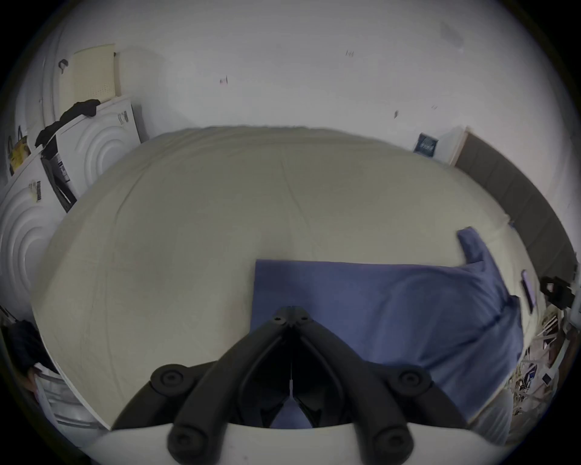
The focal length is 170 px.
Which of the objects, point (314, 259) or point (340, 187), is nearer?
point (314, 259)

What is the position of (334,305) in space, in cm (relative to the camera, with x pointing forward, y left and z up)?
(21.6, -6.0, -9.8)

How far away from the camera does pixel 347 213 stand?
0.319m

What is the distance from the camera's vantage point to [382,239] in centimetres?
28.4

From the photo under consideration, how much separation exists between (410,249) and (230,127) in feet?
2.576

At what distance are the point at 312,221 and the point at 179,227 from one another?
25.3cm

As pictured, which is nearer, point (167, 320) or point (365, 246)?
point (167, 320)

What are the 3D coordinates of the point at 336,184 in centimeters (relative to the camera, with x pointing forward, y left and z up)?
(37.7, -10.4, 11.3)

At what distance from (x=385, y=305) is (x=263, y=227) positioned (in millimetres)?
230

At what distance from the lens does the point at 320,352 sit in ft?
0.207

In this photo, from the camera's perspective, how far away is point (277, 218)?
305mm

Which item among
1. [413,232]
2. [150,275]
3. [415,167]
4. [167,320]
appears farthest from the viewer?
[415,167]

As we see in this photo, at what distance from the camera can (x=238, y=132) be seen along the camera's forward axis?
0.588 m

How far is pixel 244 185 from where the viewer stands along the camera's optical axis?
1.193 feet

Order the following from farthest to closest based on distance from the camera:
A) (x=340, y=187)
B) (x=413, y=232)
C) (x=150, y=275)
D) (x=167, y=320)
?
(x=340, y=187) → (x=413, y=232) → (x=150, y=275) → (x=167, y=320)

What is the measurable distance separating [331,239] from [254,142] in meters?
0.432

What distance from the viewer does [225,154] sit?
1.518 ft

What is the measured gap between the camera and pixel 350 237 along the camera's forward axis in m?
0.285

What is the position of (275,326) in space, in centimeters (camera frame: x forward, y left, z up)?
(8.3, 0.8, -5.0)

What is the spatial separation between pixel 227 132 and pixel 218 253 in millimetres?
568

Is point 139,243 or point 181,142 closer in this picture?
point 139,243

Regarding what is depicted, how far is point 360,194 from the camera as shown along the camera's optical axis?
1.180 feet

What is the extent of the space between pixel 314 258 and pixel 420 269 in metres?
0.192
